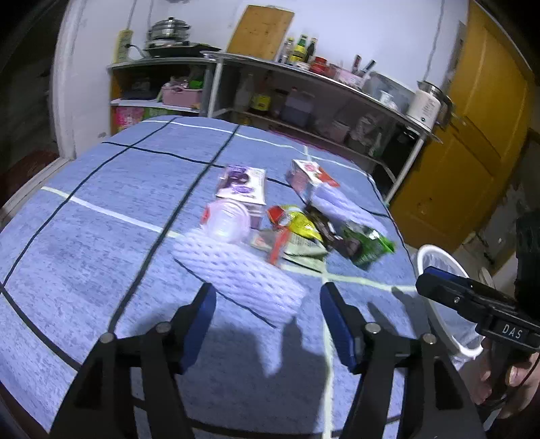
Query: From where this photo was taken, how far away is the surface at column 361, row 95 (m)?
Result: ~0.672 meters
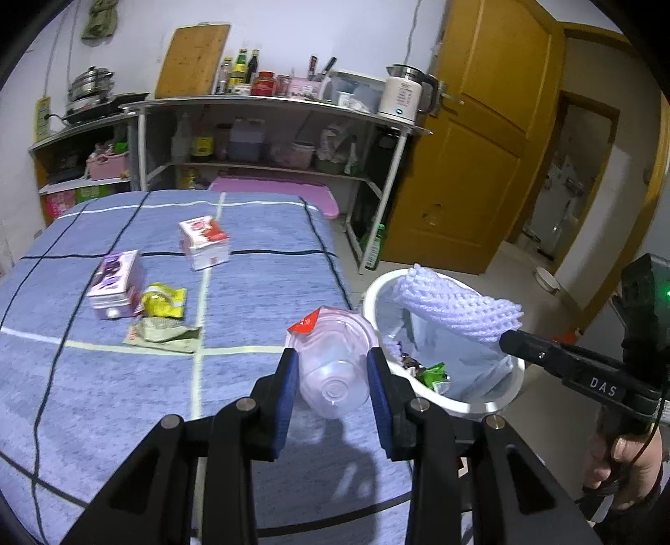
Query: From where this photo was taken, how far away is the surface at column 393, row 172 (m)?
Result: ~0.920 meters
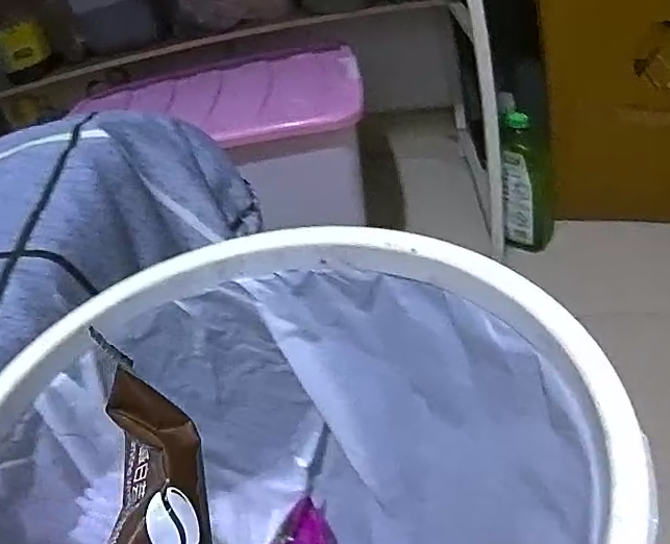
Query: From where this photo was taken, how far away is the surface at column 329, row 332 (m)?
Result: ~0.295 meters
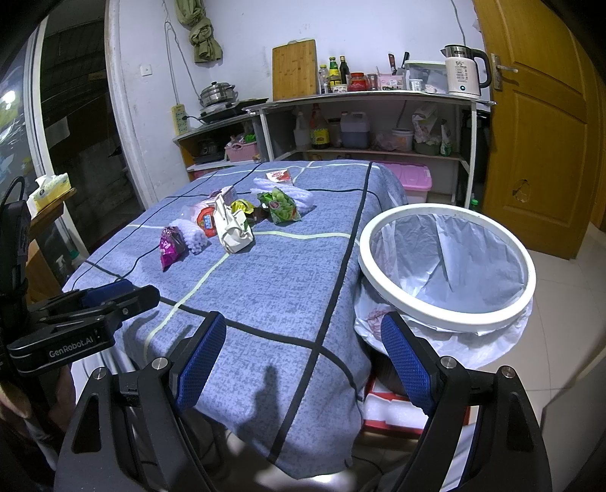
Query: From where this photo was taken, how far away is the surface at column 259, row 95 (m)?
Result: ~1.377 meters
